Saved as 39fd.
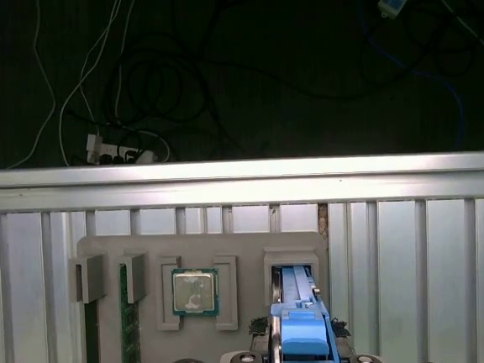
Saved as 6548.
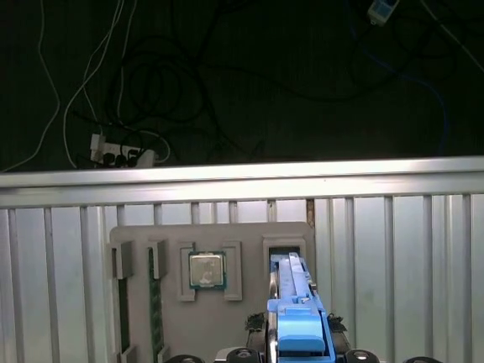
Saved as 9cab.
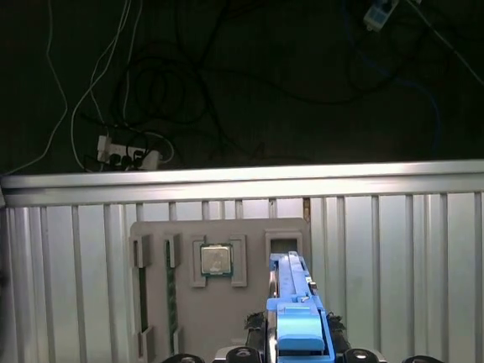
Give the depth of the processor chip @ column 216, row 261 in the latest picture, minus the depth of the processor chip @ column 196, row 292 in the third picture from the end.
4.5 in
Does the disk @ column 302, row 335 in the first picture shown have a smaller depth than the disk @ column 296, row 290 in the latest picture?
yep
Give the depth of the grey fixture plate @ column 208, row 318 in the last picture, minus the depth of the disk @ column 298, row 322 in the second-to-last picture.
10.4 in
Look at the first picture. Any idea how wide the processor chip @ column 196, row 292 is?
1.4 in
